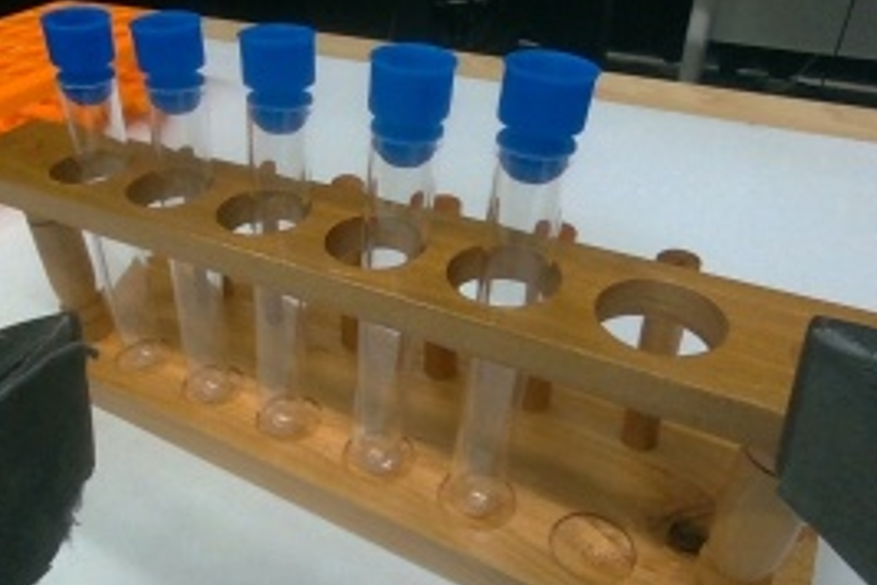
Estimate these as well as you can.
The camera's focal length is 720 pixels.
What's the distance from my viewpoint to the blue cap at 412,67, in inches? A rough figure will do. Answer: 5 inches
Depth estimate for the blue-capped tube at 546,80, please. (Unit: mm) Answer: 116 millimetres
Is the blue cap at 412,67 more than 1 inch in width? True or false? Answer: false
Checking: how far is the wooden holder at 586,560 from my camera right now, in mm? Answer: 170 millimetres
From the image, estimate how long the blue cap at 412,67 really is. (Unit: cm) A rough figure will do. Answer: 2 centimetres
